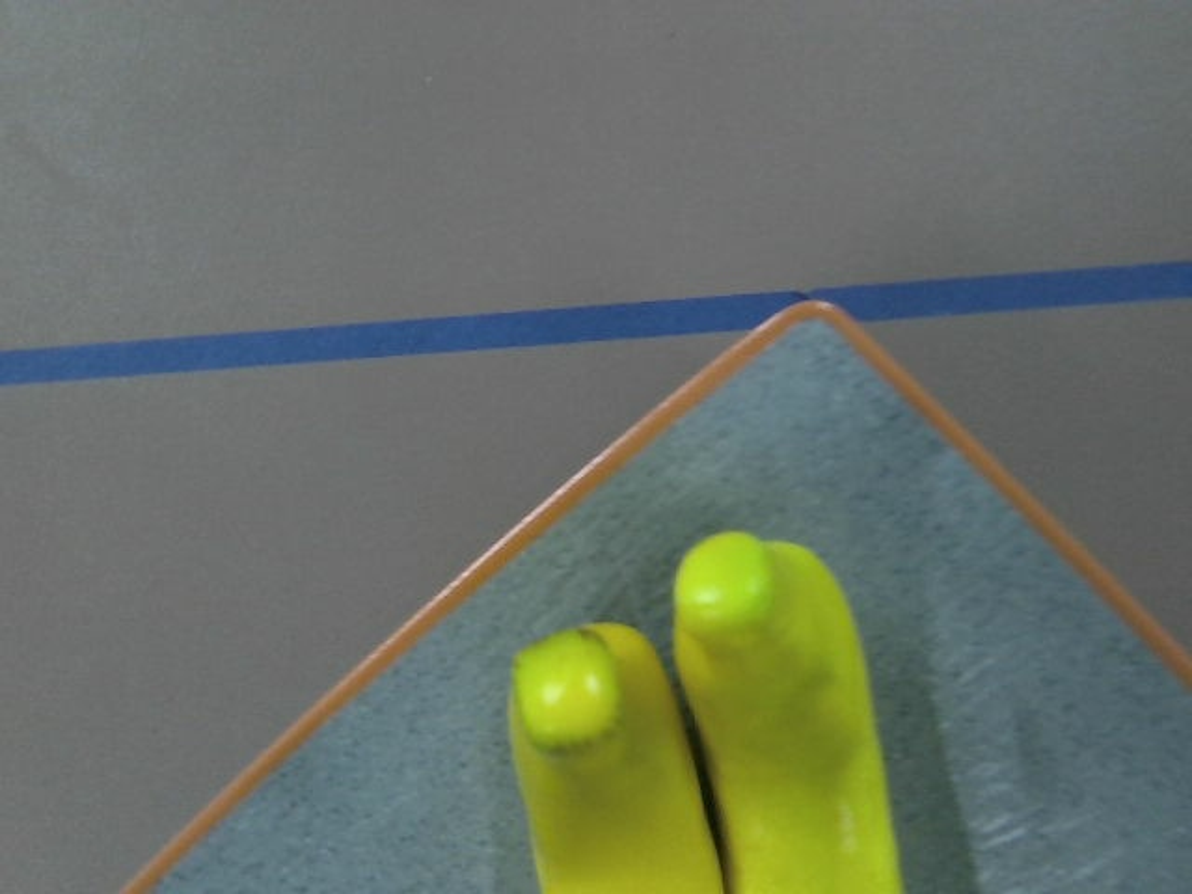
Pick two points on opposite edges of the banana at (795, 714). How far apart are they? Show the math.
Real size ≈ 3.1 cm
Edges: (698, 732), (871, 701)
Apparent size = √((871 − 698)² + (732 − 701)²) = 176 px
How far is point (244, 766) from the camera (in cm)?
23.2
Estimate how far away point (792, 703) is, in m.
0.143
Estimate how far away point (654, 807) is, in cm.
14.7
